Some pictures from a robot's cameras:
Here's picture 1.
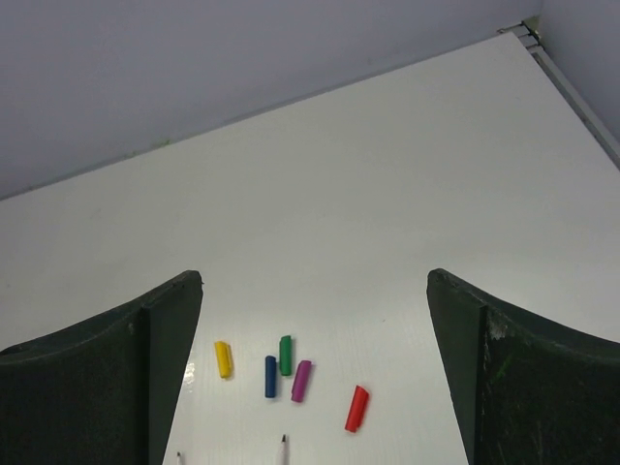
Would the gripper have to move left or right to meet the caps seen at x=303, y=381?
left
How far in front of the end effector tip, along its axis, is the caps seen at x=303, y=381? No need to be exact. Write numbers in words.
forty-eight millimetres
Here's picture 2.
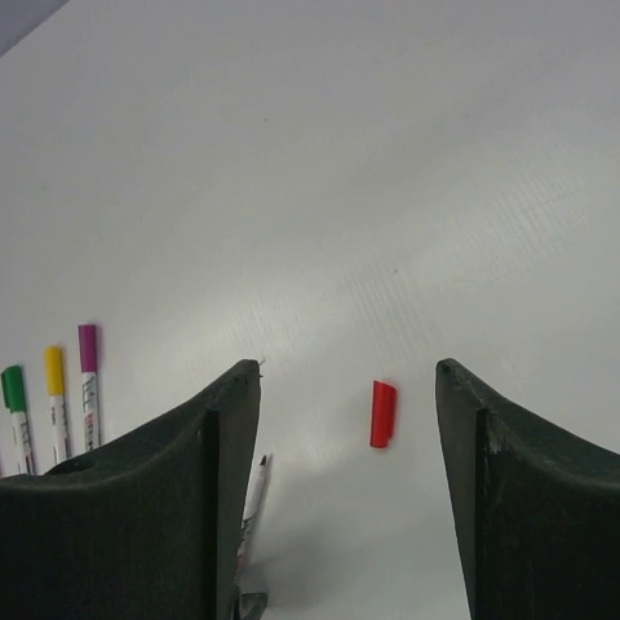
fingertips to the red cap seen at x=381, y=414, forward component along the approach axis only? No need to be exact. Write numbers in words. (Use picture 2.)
seventy-one millimetres
